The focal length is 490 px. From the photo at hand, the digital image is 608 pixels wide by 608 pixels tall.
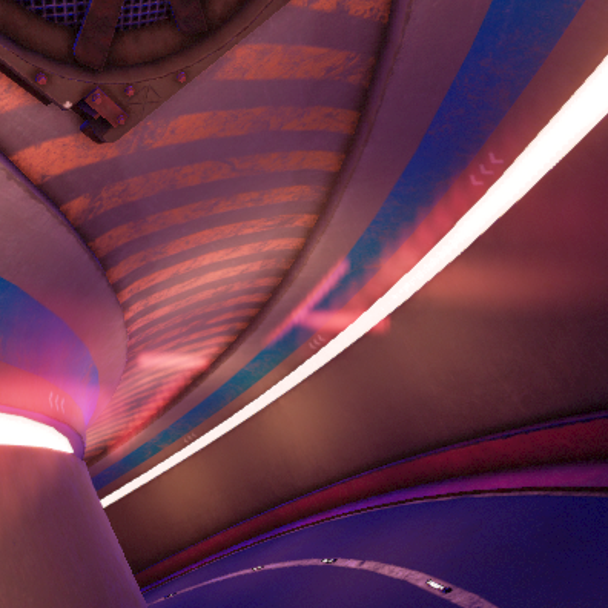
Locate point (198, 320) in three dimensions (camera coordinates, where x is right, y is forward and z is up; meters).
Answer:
(-5.18, 23.33, -0.84)

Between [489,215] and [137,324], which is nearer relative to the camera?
[489,215]

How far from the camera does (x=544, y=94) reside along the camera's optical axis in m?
12.1

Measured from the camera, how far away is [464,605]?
11063 millimetres

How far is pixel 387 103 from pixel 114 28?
7639 millimetres

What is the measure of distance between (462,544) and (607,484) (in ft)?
13.5

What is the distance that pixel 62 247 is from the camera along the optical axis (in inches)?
397

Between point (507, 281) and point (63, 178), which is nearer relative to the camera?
point (63, 178)

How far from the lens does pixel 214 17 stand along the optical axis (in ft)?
26.5

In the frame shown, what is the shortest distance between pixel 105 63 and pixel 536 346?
48.5 ft

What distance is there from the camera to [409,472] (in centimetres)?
2452

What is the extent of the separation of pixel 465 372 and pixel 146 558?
33928 millimetres

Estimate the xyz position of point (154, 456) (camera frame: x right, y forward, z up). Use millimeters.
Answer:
(-12602, 38960, -12848)

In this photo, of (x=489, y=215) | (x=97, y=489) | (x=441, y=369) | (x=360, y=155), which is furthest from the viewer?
(x=97, y=489)

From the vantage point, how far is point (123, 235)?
12829mm

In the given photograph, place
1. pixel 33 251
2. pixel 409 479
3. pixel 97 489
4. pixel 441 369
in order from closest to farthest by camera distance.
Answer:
pixel 33 251, pixel 441 369, pixel 409 479, pixel 97 489

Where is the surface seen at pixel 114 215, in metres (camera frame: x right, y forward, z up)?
(-4.72, 11.85, 2.15)

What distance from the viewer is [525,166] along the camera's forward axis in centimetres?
1453

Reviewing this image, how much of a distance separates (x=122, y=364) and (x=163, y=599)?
20223 millimetres

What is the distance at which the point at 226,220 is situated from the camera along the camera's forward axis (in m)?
16.0

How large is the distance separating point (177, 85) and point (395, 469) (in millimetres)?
21949

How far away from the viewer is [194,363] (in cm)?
2964

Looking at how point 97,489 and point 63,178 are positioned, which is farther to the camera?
point 97,489
